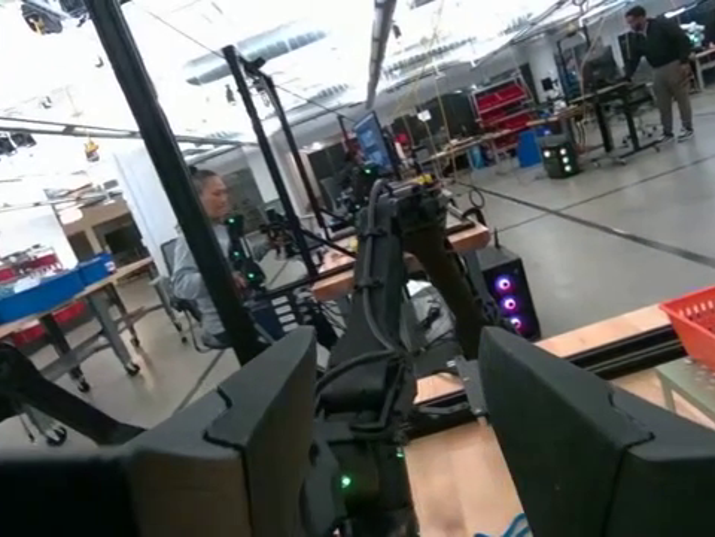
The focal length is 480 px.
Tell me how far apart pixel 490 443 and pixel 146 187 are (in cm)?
483.9

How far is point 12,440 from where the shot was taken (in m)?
3.563

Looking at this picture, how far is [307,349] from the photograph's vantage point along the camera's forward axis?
3.61 inches

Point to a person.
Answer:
(186, 281)

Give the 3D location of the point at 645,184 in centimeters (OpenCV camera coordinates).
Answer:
(276.2, -80.6, 459.7)

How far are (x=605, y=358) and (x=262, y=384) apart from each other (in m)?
0.823

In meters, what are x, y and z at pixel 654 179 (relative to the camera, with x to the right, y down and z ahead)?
(2.869, -0.855, 4.630)

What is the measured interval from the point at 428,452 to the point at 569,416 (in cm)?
72.1

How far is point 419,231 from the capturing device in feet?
1.815

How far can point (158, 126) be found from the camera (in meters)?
0.691

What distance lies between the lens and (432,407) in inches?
31.31

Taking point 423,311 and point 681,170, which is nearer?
point 423,311

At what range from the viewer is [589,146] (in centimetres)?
590.4

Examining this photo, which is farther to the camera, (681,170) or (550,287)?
(681,170)

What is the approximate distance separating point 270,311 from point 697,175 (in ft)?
13.667

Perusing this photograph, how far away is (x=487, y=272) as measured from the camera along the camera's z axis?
2.595 metres

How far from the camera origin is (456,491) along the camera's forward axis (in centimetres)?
64.0

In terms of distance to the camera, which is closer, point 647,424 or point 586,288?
point 647,424
